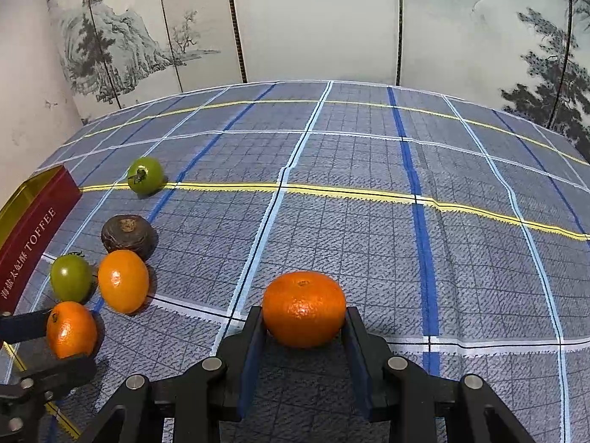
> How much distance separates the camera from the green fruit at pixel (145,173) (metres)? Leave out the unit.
0.199
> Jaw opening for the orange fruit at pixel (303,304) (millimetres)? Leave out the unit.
35
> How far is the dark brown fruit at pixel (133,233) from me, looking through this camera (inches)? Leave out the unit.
6.1
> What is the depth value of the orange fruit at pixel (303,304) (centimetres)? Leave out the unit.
10.3
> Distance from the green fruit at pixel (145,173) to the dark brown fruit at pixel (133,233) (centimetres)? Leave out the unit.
7.6
